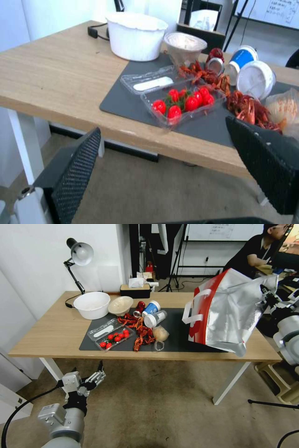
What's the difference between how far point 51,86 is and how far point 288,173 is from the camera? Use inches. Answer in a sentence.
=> Measured from the camera, point 51,86 sits behind point 288,173 by 10.7 inches.
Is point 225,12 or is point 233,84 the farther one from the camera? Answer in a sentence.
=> In this photo, of point 225,12 and point 233,84, the more distant one is point 225,12.
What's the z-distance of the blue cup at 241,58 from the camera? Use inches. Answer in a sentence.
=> From the viewpoint of this photo, the blue cup at 241,58 is 18.8 inches away.
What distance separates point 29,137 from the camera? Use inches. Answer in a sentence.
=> The camera is separated from point 29,137 by 17.4 inches.
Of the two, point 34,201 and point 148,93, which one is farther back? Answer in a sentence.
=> Ranking point 34,201 and point 148,93 by depth, the farther comes out as point 148,93.
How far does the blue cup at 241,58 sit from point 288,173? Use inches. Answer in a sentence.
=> The segment joining point 288,173 and the blue cup at 241,58 has a length of 19.5 inches.
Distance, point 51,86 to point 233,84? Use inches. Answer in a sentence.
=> Measured point to point, point 51,86 and point 233,84 are 19.7 inches apart.
